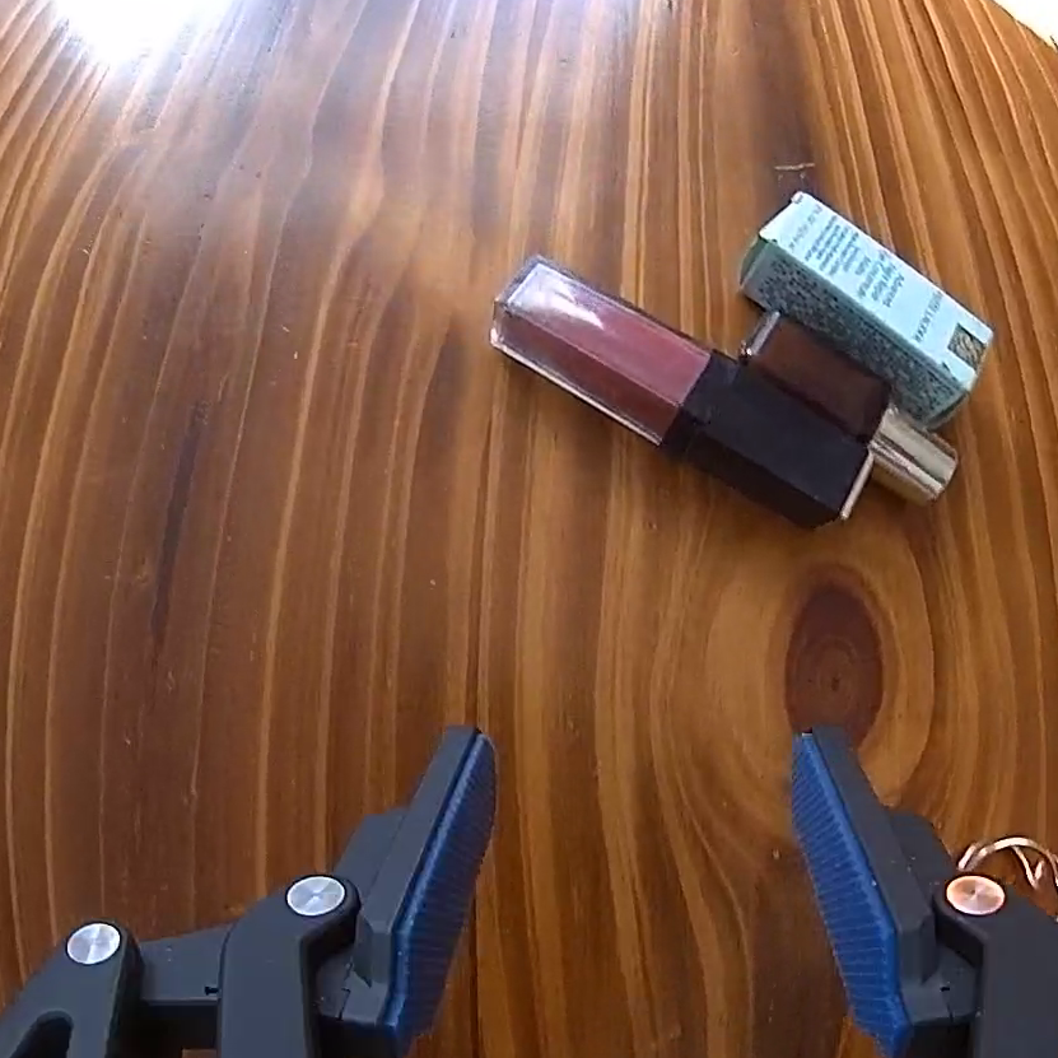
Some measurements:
Question: Should the camera swing right or left to carry the red lip gloss tube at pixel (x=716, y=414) away from the centre of the view?
Answer: left

Question: If you stood in front of the camera, facing it, which way, left or right, would you turn your head to look straight at the red lip gloss tube?
Answer: left

